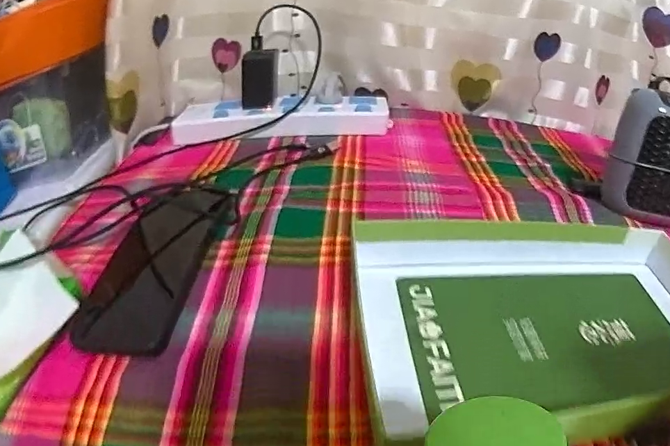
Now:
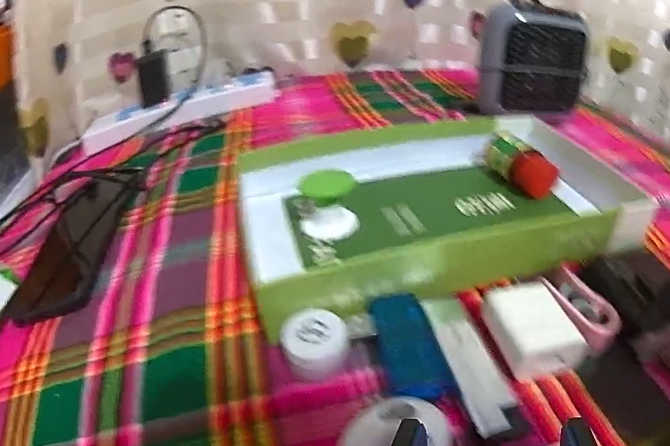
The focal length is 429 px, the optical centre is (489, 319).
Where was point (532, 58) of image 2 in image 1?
[667, 157]
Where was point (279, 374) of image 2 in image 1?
out of view
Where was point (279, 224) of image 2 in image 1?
[393, 315]
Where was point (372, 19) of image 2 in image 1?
[499, 63]
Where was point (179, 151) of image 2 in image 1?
[279, 173]
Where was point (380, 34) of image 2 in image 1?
[505, 81]
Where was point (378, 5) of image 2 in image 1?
[507, 51]
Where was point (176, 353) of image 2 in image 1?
out of view
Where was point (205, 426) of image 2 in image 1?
out of view
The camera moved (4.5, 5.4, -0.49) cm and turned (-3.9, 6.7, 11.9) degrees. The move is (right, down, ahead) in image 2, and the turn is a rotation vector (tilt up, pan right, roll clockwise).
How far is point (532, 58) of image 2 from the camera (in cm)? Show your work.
In image 1: (667, 157)
Lens distortion: too large to triangulate
Depth by eye ≈ 36.0 cm
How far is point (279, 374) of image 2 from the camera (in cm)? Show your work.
In image 1: out of view, so can't triangulate
Depth by eye ≈ 16.5 cm
